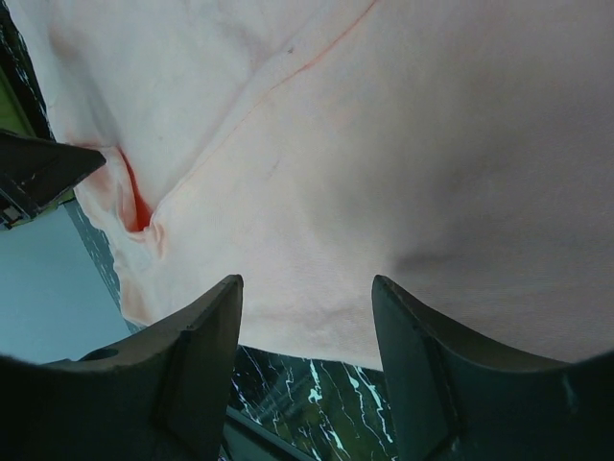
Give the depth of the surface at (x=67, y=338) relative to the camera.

76.3 cm

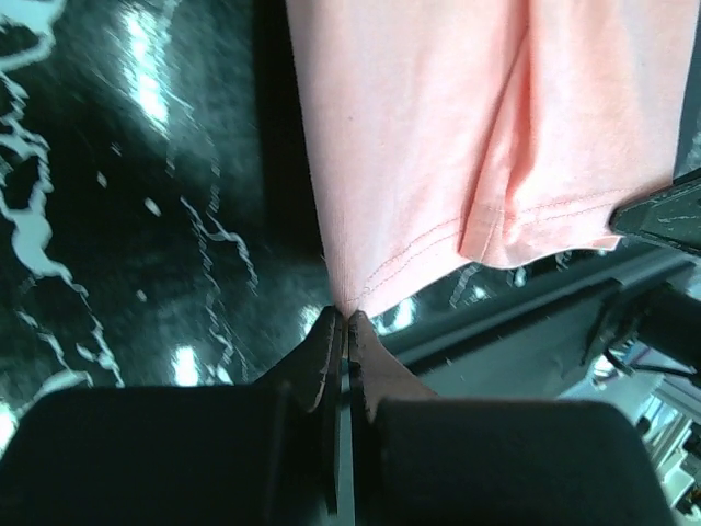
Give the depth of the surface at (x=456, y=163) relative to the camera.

16.9 cm

